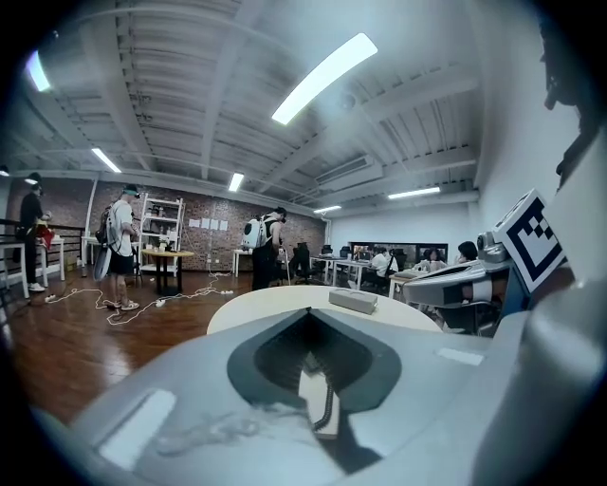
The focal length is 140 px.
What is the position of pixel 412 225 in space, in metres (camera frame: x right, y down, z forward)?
(3.286, -0.397, 3.802)

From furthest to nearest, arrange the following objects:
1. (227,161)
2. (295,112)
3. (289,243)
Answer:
(289,243)
(227,161)
(295,112)

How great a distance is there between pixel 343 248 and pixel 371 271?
89.84 inches

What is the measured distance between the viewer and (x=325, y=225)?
20.772 ft

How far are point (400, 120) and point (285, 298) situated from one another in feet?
8.469

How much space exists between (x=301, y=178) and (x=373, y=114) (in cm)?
264.9

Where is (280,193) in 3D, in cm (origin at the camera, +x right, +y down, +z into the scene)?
(-86.9, -156.7, 478.5)

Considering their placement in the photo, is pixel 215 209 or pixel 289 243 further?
pixel 289 243

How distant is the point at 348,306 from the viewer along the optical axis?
67.8cm

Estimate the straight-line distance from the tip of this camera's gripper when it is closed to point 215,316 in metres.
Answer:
0.559

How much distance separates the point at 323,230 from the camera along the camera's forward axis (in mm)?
6312

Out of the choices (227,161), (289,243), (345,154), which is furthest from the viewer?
(289,243)

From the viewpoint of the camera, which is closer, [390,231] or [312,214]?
[390,231]

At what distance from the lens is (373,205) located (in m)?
4.405

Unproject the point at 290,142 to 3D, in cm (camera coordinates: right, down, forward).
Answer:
(-27.1, -176.7, 235.1)

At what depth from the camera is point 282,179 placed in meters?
3.925

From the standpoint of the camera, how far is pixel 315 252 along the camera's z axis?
6023 mm

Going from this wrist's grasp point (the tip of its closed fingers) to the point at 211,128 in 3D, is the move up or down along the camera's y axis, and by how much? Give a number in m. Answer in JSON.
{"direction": "up", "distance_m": 1.650}

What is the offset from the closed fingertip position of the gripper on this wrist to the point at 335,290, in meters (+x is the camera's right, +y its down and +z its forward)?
(0.161, 0.244, 0.660)

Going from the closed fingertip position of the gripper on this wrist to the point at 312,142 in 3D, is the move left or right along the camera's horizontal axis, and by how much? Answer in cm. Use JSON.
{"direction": "right", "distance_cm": 11.4}

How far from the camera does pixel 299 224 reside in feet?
18.240

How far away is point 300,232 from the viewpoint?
5.586 m

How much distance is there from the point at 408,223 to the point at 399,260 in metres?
1.371

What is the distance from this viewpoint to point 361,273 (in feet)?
10.323

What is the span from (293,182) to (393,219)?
3394 mm

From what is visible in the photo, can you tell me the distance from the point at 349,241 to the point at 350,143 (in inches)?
148.28

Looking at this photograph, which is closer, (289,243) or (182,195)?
(182,195)
